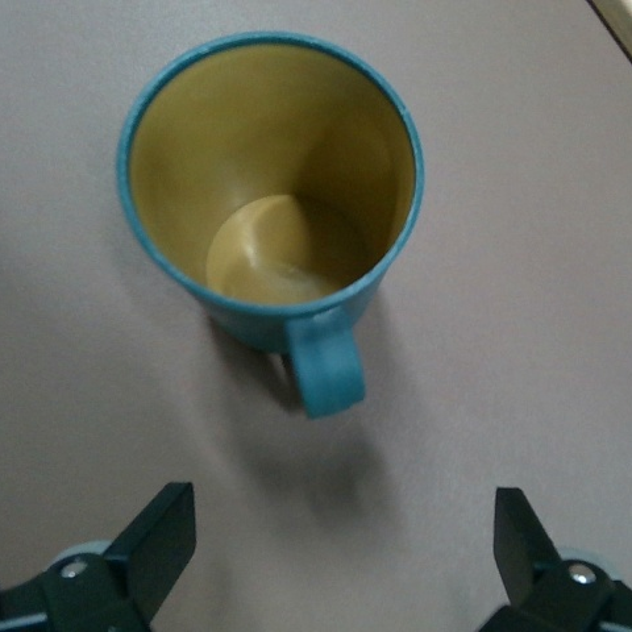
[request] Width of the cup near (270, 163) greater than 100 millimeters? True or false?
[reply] False
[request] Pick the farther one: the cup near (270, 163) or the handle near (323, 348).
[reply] The cup
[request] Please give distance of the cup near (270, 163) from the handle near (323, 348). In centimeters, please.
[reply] ~10.1 centimeters
